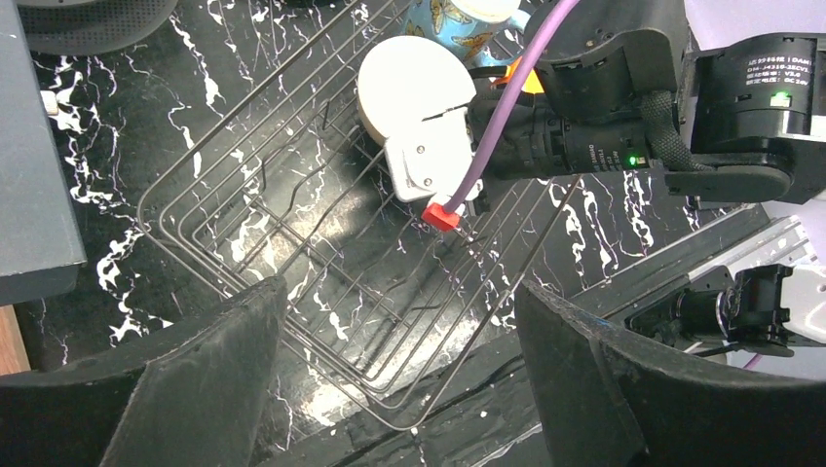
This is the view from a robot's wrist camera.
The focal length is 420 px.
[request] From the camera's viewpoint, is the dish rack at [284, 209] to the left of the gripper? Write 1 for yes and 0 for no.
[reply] 1
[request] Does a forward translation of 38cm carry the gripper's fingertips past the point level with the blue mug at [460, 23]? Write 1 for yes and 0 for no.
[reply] 1
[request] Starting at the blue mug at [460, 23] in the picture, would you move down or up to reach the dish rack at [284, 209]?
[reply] down
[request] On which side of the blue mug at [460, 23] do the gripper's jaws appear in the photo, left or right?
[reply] left
